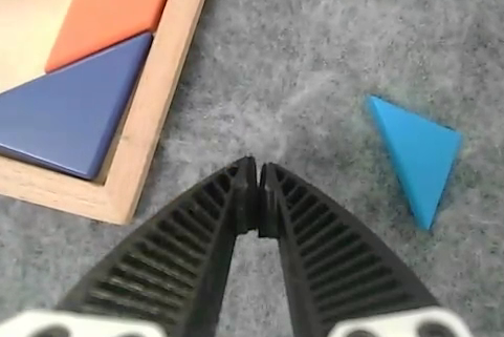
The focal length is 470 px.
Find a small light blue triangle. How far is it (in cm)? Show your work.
Position in the image: (418, 153)
Endpoints: (392, 165), (460, 136)
Apparent size = √((460 − 392)² + (165 − 136)²) = 74 px
Physical size ≈ 2.5 cm
Distance from the camera = focal length × physical size / apparent size = 470 × 2.5 / 74 = 15.9 cm
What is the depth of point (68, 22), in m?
0.144
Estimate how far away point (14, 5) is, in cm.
15.0
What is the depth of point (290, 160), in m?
0.159
